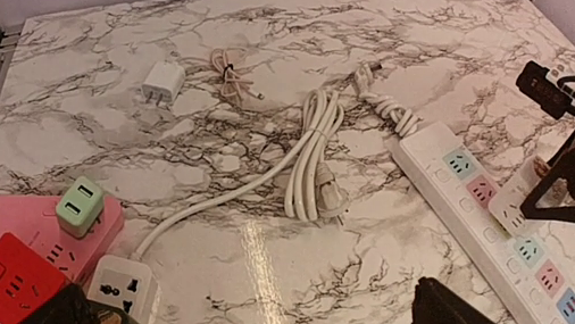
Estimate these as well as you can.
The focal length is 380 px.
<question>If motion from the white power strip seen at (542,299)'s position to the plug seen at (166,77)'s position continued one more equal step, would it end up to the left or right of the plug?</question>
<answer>left</answer>
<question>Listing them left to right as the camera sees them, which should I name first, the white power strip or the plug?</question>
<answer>the plug</answer>
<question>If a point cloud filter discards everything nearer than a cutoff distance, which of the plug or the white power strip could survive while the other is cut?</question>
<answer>the plug</answer>
